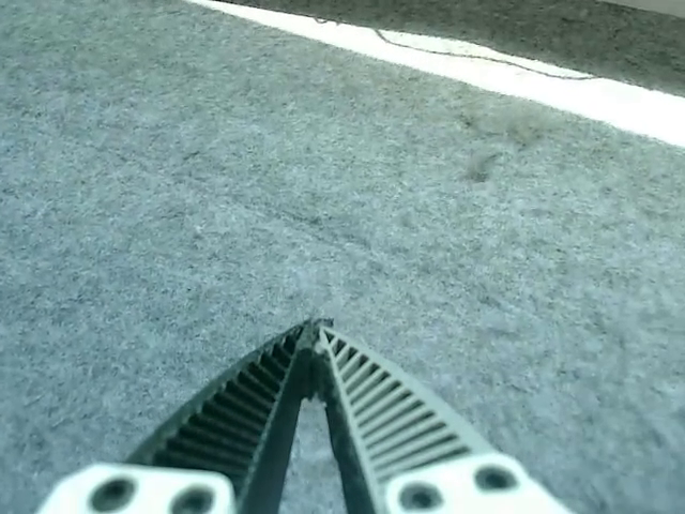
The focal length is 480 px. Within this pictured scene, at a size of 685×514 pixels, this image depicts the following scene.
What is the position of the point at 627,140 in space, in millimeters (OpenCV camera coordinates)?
(167, -68, 284)

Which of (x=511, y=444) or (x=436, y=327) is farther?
(x=436, y=327)

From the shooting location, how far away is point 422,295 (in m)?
0.225

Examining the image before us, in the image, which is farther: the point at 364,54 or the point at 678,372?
the point at 364,54

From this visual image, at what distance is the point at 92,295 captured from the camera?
0.229 meters

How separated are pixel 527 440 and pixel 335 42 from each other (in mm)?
288

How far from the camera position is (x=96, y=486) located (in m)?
0.070

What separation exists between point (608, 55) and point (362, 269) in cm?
24.8

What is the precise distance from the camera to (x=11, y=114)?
12.19 inches

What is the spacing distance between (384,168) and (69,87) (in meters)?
0.223

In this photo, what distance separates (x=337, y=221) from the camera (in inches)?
9.91

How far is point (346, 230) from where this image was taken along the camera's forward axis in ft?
0.813

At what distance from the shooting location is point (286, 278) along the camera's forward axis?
232 mm

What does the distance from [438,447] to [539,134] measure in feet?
0.829

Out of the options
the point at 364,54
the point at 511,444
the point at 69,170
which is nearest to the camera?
the point at 511,444

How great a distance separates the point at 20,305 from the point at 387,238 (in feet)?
0.582

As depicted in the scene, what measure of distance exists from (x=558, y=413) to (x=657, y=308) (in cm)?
7.3

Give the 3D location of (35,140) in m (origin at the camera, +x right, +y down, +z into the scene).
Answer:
(-0.186, -0.070, 0.294)

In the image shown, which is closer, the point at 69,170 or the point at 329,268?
the point at 329,268

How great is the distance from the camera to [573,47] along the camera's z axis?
1.116ft

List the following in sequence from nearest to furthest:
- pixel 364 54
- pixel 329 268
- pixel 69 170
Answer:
pixel 329 268 → pixel 69 170 → pixel 364 54

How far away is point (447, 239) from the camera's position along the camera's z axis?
24.3 centimetres

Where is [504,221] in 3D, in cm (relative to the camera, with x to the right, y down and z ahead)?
(8.4, -1.8, 24.9)
